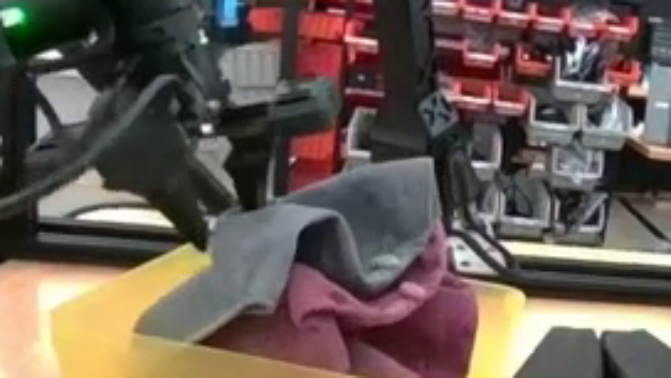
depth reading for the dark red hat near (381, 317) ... 0.45 meters
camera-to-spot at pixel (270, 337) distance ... 0.45 meters
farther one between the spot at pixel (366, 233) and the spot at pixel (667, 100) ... the spot at pixel (667, 100)
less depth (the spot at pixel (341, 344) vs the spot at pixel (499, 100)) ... the spot at pixel (341, 344)
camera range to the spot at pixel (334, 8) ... 2.61 meters
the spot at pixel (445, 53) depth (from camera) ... 2.34 meters
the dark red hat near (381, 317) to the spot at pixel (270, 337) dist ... 0.06 meters
